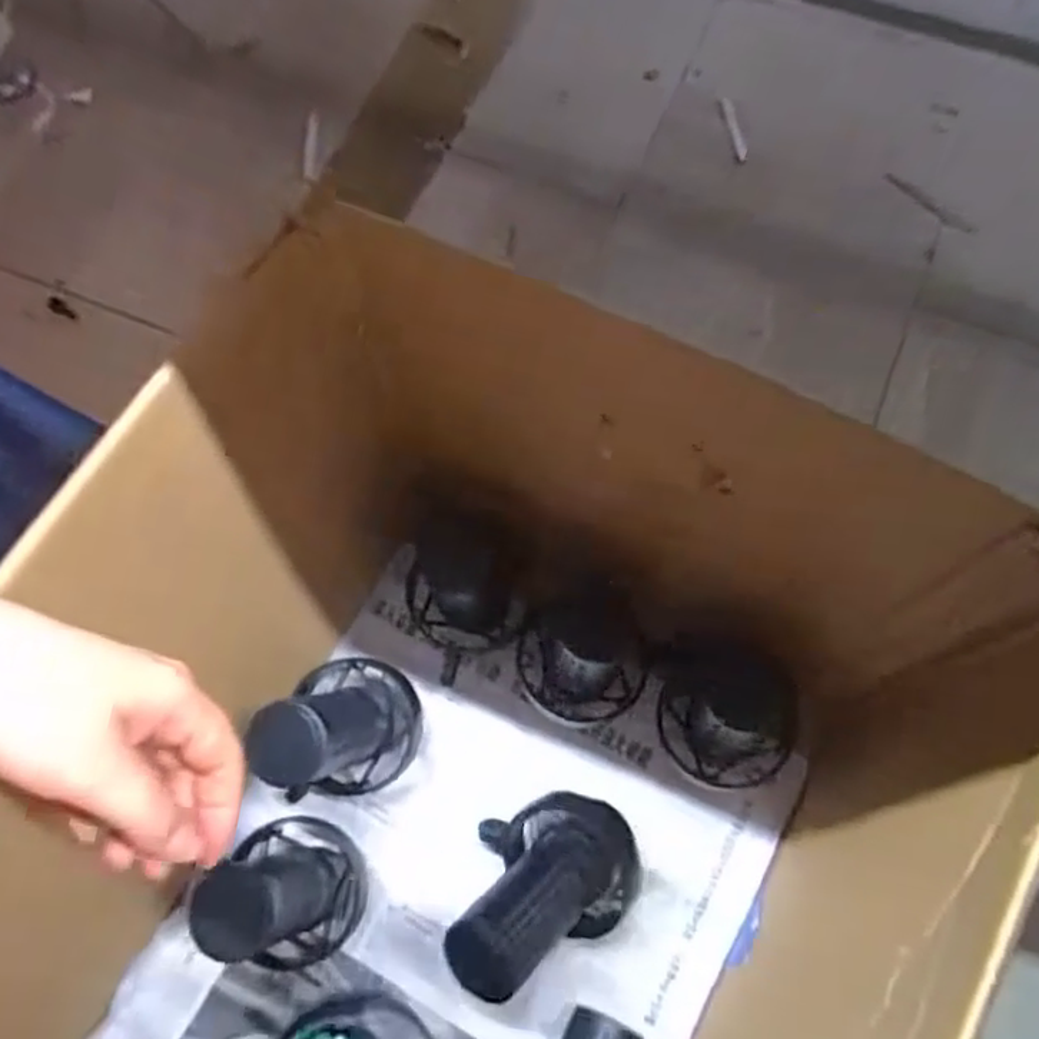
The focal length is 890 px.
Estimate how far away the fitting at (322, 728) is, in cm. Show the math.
Opposite edges: (245, 732), (422, 731)
Actual span: about 12.7 cm
Span in the image = sqrt((422 - 245)^2 + (732 - 731)^2) = 177 px
Distance from the camera = focal length * actual span / span in the image = 890 * 12.7 / 177 = 63.9 cm
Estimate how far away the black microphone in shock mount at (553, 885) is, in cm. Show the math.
Opposite edges: (442, 946), (627, 822)
Actual span: about 15.2 cm
Span in the image = sqrt((627 - 442)^2 + (946 - 822)^2) = 223 px
Distance from the camera = focal length * actual span / span in the image = 890 * 15.2 / 223 = 60.7 cm
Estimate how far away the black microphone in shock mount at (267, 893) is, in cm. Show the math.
Opposite edges: (190, 895), (367, 894)
Actual span: about 12.0 cm
Span in the image = sqrt((367 - 190)^2 + (895 - 894)^2) = 177 px
Distance from the camera = focal length * actual span / span in the image = 890 * 12.0 / 177 = 60.3 cm
